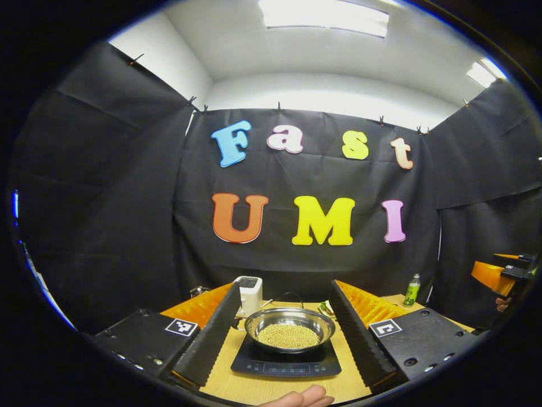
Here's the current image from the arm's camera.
Euclidean the surface at (288, 187)–the white toaster seen at (249, 288): 640 mm.
Euclidean the green bottle seen at (412, 289)–the steel pot seen at (289, 328): 580 mm.
Euclidean the surface at (380, 124)–the surface at (156, 179): 1570 mm.
Euclidean the surface at (144, 212)–the surface at (285, 133): 970 mm.
Euclidean the surface at (277, 129)–the surface at (215, 108): 571 mm.
